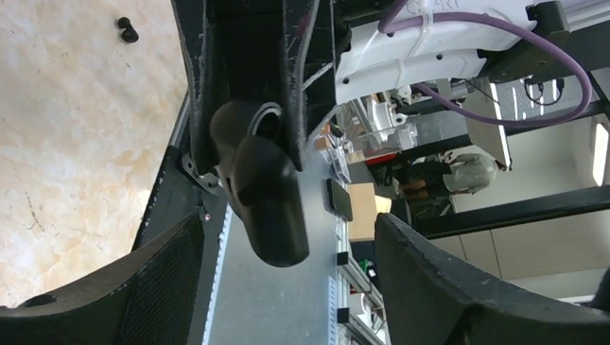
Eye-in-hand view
Q1. What depth does the camera see pixel (30, 129) at? Give it in centimetres. Answer in JSON.
A1. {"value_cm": 31}

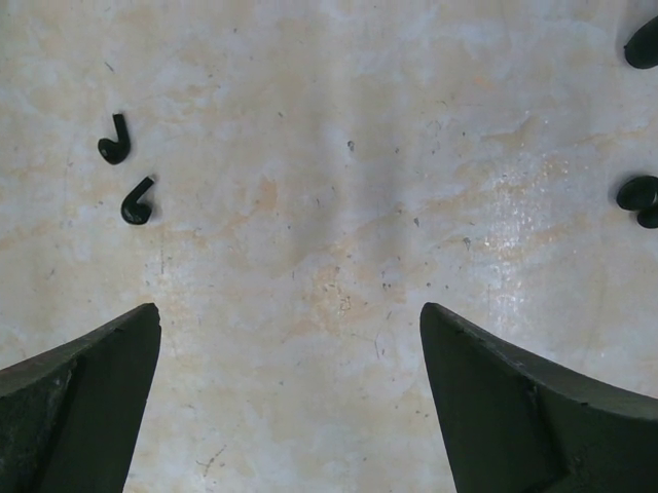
Q2. What depth does the camera see pixel (396, 99) at? Give it in centimetres. Answer in JSON.
A2. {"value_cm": 25}

